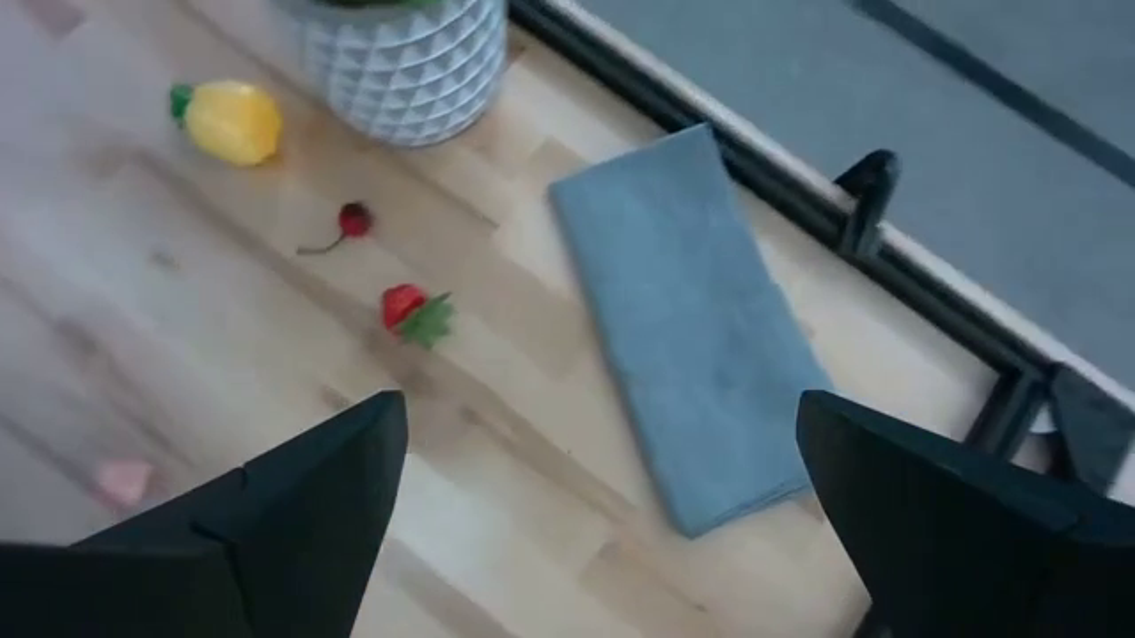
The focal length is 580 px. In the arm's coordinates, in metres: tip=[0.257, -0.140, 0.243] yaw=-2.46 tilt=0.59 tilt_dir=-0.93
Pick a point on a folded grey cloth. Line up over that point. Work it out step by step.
Folded grey cloth: pixel (692, 346)
Spot straight below the gripper: (571, 440)
Error right in the image ~ 0.077 m
Error up in the image ~ 0.059 m
Image right, in the arm's axes = (cos(yaw), sin(yaw)) = (cos(-2.46), sin(-2.46)) = (-0.777, -0.630)
Image up, in the arm's axes = (-sin(yaw), cos(yaw)) = (0.630, -0.777)
Move = error right * image right + error up * image up = 0.077 * (-0.777, -0.630) + 0.059 * (0.630, -0.777) = (-0.023, -0.094) m
Target = tip + move = (0.257, -0.140) + (-0.023, -0.094) = (0.234, -0.234) m
Length of the move = sqrt((-0.023)**2 + (-0.094)**2) = 0.097 m
Lined up already (within 0.02 m)? 0.097 >= 0.02, so no
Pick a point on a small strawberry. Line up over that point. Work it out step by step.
Small strawberry: pixel (412, 311)
Spot straight below the gripper: (571, 440)
Error right in the image ~ -0.094 m
Error up in the image ~ 0.074 m
Image right, in the arm's axes = (cos(yaw), sin(yaw)) = (cos(-2.46), sin(-2.46)) = (-0.777, -0.630)
Image up, in the arm's axes = (-sin(yaw), cos(yaw)) = (0.630, -0.777)
Move = error right * image right + error up * image up = -0.094 * (-0.777, -0.630) + 0.074 * (0.630, -0.777) = (0.120, 0.002) m
Target = tip + move = (0.257, -0.140) + (0.120, 0.002) = (0.377, -0.138) m
Length of the move = sqrt(0.120**2 + 0.002**2) = 0.120 m
Lined up already (within 0.02 m)? 0.120 >= 0.02, so no
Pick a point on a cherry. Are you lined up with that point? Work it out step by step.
Cherry: pixel (352, 222)
Spot straight below the gripper: (571, 440)
Error right in the image ~ -0.138 m
Error up in the image ~ 0.133 m
Image right, in the arm's axes = (cos(yaw), sin(yaw)) = (cos(-2.46), sin(-2.46)) = (-0.777, -0.630)
Image up, in the arm's axes = (-sin(yaw), cos(yaw)) = (0.630, -0.777)
Move = error right * image right + error up * image up = -0.138 * (-0.777, -0.630) + 0.133 * (0.630, -0.777) = (0.191, -0.016) m
Target = tip + move = (0.257, -0.140) + (0.191, -0.016) = (0.448, -0.156) m
Length of the move = sqrt(0.191**2 + (-0.016)**2) = 0.192 m
Lined up (within 0.02 m)? 0.192 >= 0.02, so no
